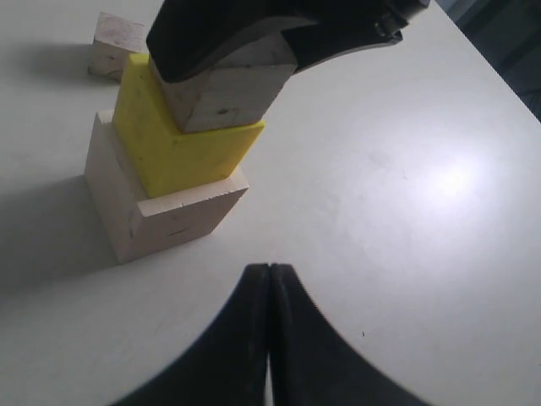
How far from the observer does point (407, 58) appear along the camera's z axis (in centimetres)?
67.9

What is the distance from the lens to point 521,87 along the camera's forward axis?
7.649 feet

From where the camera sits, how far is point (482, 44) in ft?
7.519

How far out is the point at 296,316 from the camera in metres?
0.087

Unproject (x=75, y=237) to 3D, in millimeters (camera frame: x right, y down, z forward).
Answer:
(-140, 38, 304)

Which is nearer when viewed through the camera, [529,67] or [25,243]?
[25,243]

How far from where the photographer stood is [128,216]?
264 mm

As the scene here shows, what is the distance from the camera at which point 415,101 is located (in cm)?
62.3

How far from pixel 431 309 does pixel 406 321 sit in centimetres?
4.0

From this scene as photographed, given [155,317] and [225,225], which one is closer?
[155,317]

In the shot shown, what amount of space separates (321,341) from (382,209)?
408 mm

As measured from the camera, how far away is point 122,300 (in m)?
0.296

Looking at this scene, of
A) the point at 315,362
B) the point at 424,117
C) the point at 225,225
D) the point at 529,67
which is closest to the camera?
the point at 315,362

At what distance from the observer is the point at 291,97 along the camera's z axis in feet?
1.632

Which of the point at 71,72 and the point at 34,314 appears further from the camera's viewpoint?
the point at 71,72

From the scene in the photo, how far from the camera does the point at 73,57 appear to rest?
0.384 metres

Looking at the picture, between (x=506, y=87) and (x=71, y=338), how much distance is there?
831 millimetres

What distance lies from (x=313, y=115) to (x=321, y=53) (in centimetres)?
29.1

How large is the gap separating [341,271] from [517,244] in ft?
0.990

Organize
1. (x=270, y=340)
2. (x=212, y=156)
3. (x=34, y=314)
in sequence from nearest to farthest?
(x=270, y=340) → (x=212, y=156) → (x=34, y=314)

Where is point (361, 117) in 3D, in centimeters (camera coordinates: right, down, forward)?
(11.9, -8.6, 54.0)

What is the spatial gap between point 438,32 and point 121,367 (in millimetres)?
770

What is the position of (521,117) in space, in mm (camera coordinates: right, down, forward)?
(456, -122, 760)
